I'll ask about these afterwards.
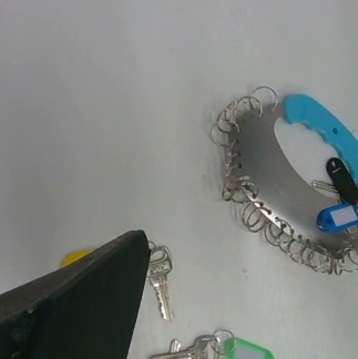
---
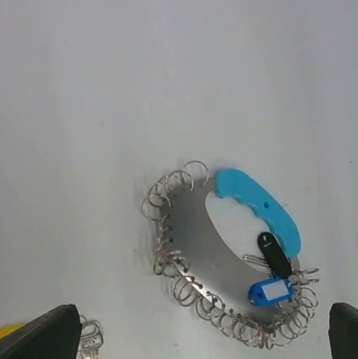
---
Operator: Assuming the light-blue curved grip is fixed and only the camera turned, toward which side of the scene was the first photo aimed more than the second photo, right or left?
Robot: left
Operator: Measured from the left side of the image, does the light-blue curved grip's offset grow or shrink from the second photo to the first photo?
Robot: grow
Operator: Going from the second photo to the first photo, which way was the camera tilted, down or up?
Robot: down
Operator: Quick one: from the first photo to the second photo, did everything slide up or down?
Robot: down
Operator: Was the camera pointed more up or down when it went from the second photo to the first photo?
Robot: down
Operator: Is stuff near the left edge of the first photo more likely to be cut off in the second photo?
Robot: yes
